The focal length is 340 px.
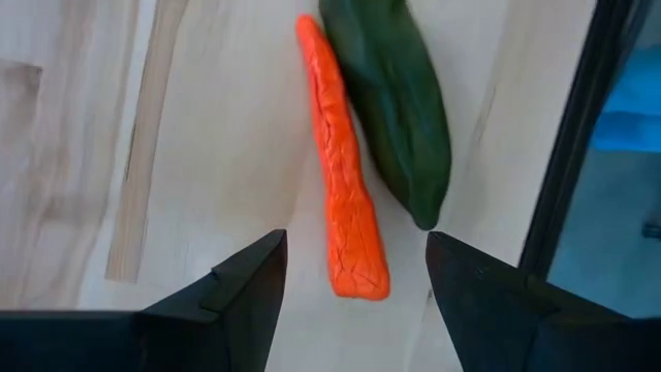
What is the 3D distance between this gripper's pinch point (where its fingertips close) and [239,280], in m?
0.049

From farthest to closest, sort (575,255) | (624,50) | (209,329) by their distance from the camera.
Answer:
(575,255) → (624,50) → (209,329)

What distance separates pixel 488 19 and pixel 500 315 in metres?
0.171

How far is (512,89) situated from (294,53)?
12.4 centimetres

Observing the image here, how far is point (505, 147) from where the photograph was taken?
7.59 inches

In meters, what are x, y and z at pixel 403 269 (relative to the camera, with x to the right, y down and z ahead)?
(0.041, 0.046, 0.195)

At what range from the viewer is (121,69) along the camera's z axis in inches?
6.36

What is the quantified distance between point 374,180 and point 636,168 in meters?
1.273

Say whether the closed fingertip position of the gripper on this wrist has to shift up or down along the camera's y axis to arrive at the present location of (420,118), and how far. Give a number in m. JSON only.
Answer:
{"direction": "up", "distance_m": 0.052}

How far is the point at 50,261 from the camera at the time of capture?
0.168 metres

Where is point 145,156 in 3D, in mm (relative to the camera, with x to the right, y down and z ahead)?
(-95, -17, 168)

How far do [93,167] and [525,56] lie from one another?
238 mm

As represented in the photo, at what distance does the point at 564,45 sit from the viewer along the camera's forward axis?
189 mm

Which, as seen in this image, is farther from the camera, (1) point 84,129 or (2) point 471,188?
(2) point 471,188

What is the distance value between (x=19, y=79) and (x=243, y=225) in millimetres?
125

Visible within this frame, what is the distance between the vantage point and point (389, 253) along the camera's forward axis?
192 mm

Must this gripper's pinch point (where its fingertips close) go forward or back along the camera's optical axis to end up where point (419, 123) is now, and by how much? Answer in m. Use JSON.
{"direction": "forward", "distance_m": 0.045}

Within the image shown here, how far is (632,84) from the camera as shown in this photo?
0.670 feet

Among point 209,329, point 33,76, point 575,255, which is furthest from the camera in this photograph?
point 575,255

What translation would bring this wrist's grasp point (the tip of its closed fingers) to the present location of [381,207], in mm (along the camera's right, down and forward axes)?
(17, -9, 78)

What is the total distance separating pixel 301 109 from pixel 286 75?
0.018m

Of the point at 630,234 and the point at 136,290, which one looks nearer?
the point at 136,290

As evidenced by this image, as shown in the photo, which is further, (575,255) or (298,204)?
(575,255)

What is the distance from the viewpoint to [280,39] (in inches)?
6.67

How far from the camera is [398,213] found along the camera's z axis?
190 mm

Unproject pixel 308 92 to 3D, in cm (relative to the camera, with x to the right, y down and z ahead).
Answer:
(-1.3, -5.1, 17.4)

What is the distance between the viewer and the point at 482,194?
195mm
